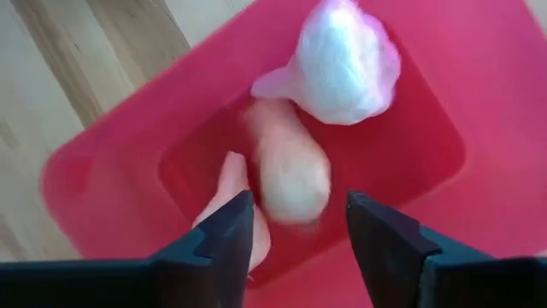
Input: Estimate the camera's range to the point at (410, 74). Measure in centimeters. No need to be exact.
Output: Around 16 centimeters.
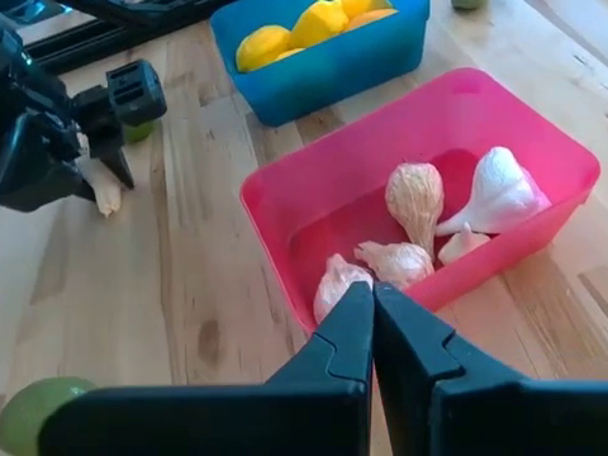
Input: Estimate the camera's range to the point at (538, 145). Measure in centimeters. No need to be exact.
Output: Around 24 centimeters.
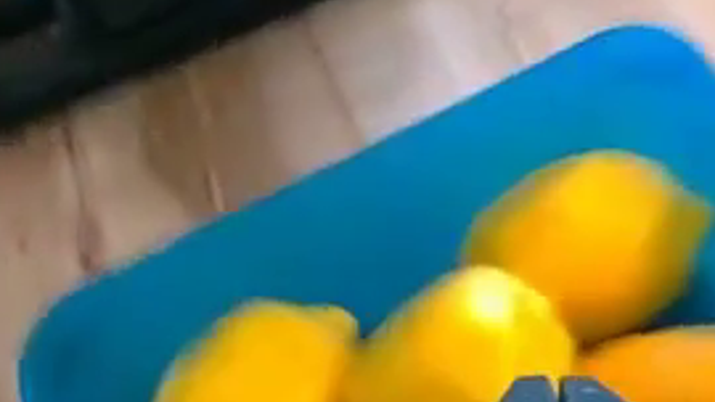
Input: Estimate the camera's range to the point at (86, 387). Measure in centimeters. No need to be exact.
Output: Around 23 centimeters.
